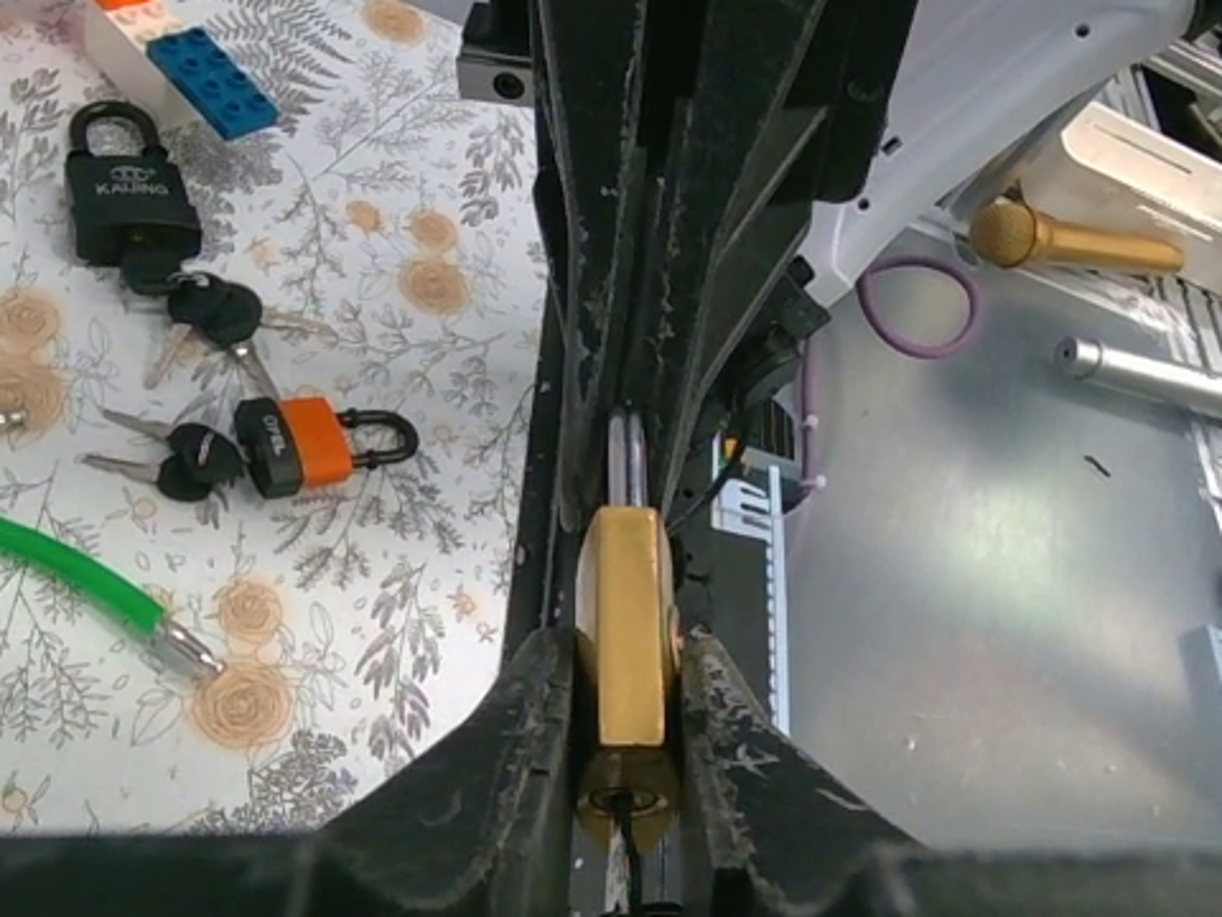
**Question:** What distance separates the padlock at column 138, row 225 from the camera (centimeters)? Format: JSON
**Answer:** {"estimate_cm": 51.2}

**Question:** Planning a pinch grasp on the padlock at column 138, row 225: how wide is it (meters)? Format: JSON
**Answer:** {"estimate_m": 0.057}

